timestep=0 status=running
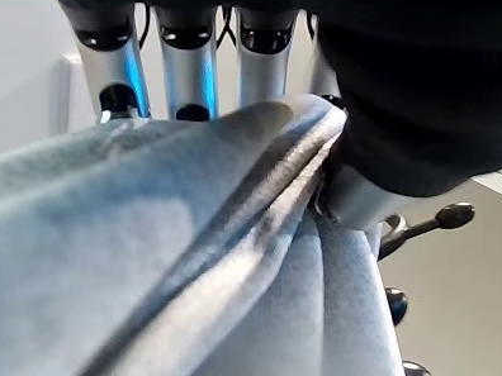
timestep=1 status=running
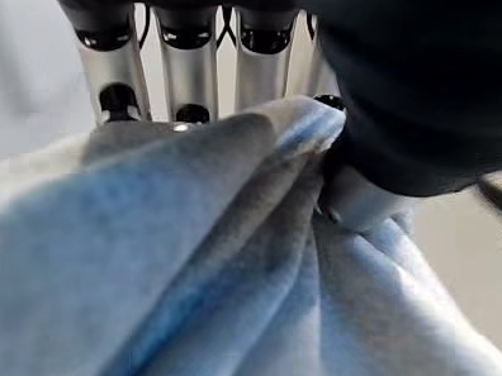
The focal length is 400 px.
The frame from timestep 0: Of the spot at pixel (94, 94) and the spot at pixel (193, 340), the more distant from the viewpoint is the spot at pixel (94, 94).
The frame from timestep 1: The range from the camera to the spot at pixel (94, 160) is 3.7 inches.
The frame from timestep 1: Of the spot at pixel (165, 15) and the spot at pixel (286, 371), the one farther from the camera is the spot at pixel (165, 15).
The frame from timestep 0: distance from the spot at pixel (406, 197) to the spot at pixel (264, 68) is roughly 2.5 inches
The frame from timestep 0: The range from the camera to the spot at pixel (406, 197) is 3.6 inches.
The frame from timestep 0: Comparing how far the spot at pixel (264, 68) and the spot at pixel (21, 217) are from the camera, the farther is the spot at pixel (264, 68).
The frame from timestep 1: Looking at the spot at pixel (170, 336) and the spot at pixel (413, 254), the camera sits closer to the spot at pixel (170, 336).
